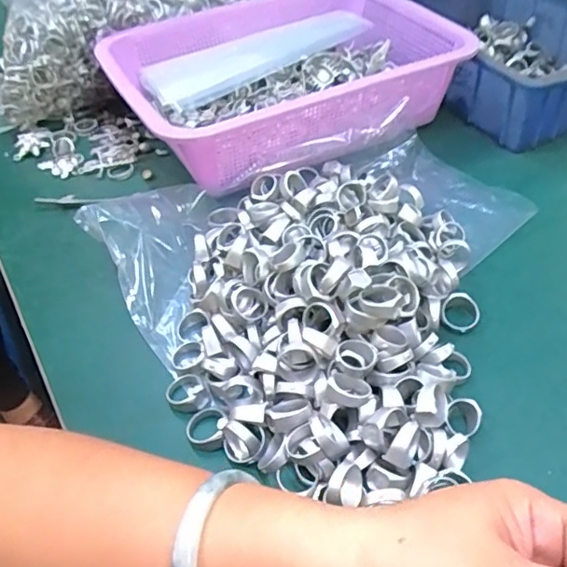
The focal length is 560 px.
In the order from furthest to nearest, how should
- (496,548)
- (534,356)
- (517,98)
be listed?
(517,98) → (534,356) → (496,548)

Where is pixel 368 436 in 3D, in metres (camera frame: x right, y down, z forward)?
(0.045, 0.081, 0.292)

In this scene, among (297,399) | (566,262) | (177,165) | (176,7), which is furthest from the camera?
(176,7)

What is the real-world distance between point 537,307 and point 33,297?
0.365 metres

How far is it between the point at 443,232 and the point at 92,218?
0.262 metres

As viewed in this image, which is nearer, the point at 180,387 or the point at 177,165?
the point at 180,387

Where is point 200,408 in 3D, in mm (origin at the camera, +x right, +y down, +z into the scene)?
(-50, 76, 343)

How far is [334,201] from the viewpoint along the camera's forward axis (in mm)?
423

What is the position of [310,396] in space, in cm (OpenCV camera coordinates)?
(1.6, 6.6, 32.3)

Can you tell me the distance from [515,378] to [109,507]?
0.246 m

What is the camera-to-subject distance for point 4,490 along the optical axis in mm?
247

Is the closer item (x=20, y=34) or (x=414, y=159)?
(x=414, y=159)

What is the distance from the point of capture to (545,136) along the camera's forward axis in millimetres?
519

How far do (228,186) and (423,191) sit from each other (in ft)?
0.549

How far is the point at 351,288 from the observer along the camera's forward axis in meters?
0.334

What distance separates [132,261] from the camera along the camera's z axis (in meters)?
0.417

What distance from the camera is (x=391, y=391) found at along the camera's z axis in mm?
316

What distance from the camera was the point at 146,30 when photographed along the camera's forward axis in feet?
1.894

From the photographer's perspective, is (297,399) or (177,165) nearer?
(297,399)

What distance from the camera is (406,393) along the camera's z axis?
0.328m

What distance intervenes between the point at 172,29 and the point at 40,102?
0.498ft

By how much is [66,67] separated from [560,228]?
1.562ft

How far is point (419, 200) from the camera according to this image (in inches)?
17.85
